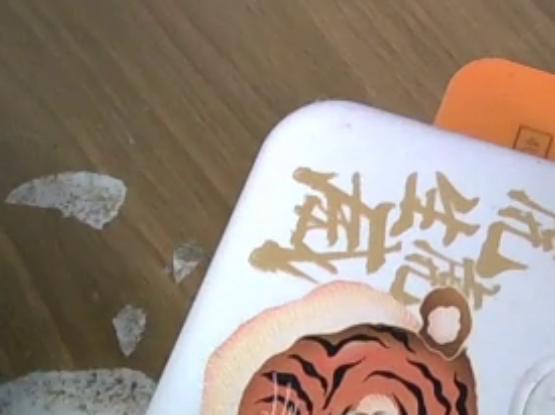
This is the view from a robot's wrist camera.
What is the true 3D distance from the point at column 372, row 301 to the point at column 241, row 371 (cm)? Leave out the unit. Answer: 1.5
What is the true 3D distance from the point at column 112, row 174 to the point at column 263, row 387 (cm)? Leave out the unit. Answer: 12.5
What is the true 3D distance from the point at column 53, row 101 to the point at column 116, row 349 (cm)? Leave out the unit. Answer: 6.6
Compare the depth of the point at column 241, row 371 and the point at column 116, row 349; which is closer to the camera? Answer: point at column 241, row 371
What's the distance from my viewpoint to the point at column 505, row 383 (cm)? Leave out the unit. Answer: 7.5
Is it the point at column 53, row 101 or the point at column 263, row 387 that's farther from the camera? Answer: point at column 53, row 101
